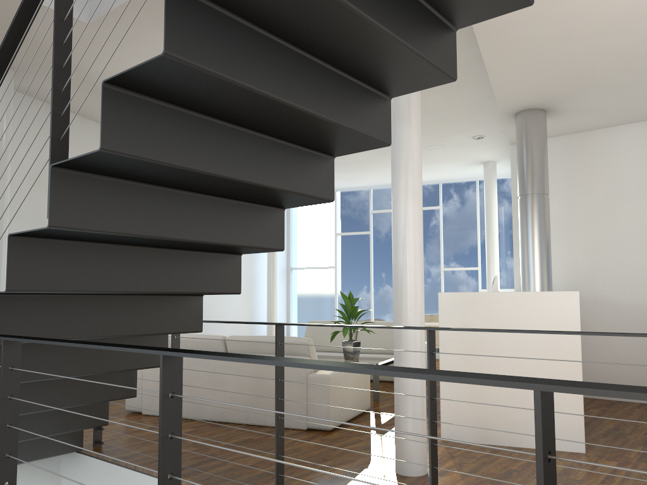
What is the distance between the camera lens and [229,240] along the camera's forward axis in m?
1.97

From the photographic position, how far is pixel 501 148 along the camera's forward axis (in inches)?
235

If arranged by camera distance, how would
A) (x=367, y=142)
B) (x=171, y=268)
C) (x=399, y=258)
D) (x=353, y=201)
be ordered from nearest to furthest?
1. (x=367, y=142)
2. (x=171, y=268)
3. (x=399, y=258)
4. (x=353, y=201)

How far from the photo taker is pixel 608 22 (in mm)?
2836

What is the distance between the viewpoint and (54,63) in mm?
1514

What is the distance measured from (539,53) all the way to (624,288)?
2198mm

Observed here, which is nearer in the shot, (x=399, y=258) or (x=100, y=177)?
(x=100, y=177)

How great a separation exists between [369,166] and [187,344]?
11.9ft

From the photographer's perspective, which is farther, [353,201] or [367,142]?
[353,201]

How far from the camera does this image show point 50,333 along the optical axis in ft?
6.40

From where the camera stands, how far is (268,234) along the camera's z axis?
2.12m

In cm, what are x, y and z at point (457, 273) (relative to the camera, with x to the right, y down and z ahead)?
(182, 22, 761)

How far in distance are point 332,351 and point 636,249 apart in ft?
10.4

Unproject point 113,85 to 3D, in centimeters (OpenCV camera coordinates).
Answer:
(-51, -42, 136)

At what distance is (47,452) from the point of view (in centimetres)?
288

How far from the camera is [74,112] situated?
4758 mm

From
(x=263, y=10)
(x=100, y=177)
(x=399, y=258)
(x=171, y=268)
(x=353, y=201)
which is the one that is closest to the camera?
(x=263, y=10)

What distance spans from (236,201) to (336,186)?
600 cm

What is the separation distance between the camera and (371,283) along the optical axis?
8.02 meters

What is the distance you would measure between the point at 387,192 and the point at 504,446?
17.6 feet

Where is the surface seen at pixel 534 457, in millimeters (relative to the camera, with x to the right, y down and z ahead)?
(1069, 1017, 2843)

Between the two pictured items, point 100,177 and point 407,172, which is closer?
point 100,177

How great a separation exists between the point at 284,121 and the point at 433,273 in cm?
633
